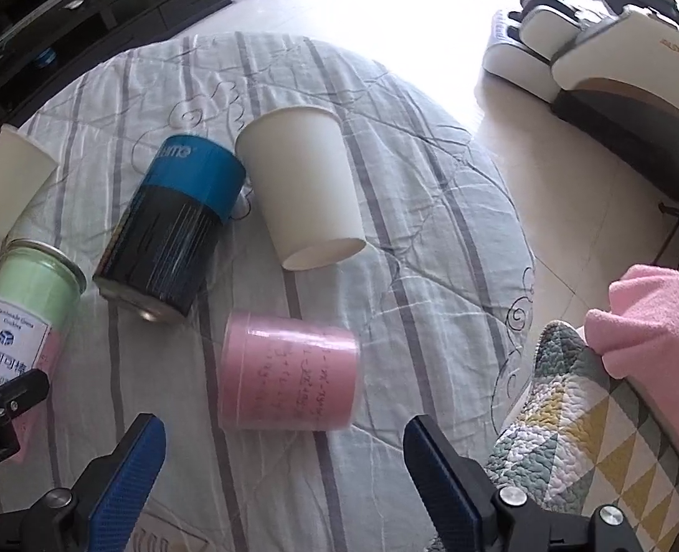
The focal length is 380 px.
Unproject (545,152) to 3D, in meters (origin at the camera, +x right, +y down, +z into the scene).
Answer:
(0.802, -0.487, 1.278)

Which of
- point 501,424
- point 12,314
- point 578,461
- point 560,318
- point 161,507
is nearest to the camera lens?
point 12,314

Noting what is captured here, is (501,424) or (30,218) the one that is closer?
(501,424)

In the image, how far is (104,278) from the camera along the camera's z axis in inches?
7.35

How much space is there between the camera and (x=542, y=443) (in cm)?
55.9

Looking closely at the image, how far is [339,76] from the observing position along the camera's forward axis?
0.330m

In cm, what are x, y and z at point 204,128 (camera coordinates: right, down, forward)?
(-11.2, -13.1, 30.2)

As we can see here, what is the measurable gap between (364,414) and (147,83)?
373 millimetres

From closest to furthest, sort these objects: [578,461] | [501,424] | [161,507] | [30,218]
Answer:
[161,507] < [501,424] < [30,218] < [578,461]

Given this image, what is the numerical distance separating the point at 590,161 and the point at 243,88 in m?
1.525

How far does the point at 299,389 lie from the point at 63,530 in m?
0.129

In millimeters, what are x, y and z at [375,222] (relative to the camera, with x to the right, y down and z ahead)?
(26, -38, 270)

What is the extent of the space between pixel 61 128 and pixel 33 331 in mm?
266

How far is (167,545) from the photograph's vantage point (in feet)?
0.585

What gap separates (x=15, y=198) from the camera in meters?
0.242

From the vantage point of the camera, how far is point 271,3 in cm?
160.3

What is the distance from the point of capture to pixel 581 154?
51.20 inches

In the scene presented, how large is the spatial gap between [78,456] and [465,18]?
2.246 m

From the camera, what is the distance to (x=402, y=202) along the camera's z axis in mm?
277

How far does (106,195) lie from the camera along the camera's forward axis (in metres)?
0.275

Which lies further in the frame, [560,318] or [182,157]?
[560,318]

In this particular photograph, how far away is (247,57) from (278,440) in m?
0.353
